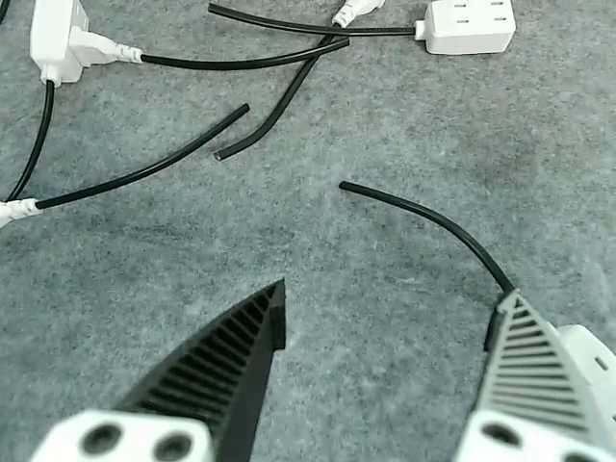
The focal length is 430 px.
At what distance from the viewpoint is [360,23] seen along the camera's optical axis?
28.1 cm

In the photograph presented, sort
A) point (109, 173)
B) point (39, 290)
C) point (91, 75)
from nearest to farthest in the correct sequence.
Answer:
point (39, 290) → point (109, 173) → point (91, 75)

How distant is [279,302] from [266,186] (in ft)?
0.442

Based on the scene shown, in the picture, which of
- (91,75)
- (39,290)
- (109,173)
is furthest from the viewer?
(91,75)

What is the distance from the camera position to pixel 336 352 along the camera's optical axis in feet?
0.703

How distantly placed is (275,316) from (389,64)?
0.208 meters

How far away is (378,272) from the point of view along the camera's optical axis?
8.94 inches

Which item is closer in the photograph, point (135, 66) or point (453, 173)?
point (453, 173)

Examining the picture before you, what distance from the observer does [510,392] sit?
8.4cm

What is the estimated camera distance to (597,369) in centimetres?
19.3

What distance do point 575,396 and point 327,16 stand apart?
0.871ft

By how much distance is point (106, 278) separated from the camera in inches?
8.95

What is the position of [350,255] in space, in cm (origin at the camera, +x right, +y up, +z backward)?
(2.3, -1.3, -23.0)

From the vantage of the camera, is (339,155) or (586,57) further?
(586,57)

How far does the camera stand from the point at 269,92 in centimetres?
26.4

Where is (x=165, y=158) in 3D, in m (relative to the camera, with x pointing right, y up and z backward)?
(-0.082, 0.042, -0.250)

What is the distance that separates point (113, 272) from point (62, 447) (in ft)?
0.562

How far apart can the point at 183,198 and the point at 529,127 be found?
0.204 metres

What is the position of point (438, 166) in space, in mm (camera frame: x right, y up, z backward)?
(74, 36, -247)

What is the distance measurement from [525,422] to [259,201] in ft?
0.601

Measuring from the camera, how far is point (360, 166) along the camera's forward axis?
247 mm

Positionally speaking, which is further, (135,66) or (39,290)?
(135,66)

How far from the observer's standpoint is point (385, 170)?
246 mm
